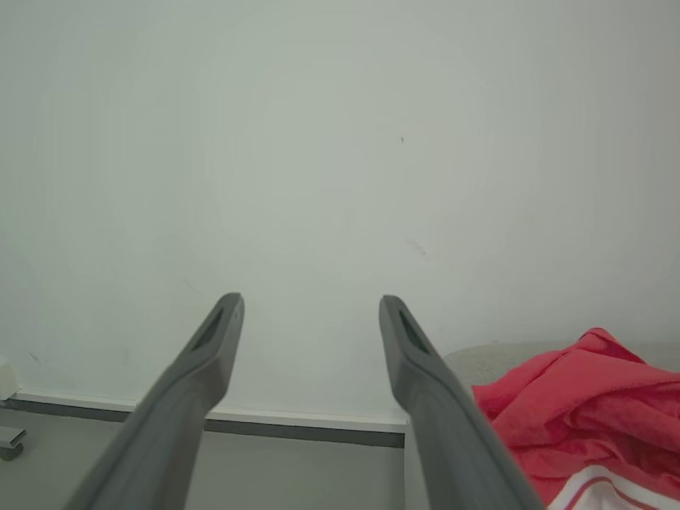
Between point <134, 460> and point <275, 266>, what's closest to the camera?
Answer: Point <134, 460>.
Which is nearest the camera out of point <618, 127> and point <134, 291>?
Answer: Point <618, 127>.
What depth would a depth sensor at the camera report for point <457, 217>?
Answer: Approximately 0.538 m.
Do you think point <414, 173> or point <272, 404> is closer to the camera?
Answer: Point <414, 173>.
Estimate the real-world distance between point <134, 291> and point <457, 217>.
Answer: Approximately 0.608 m.
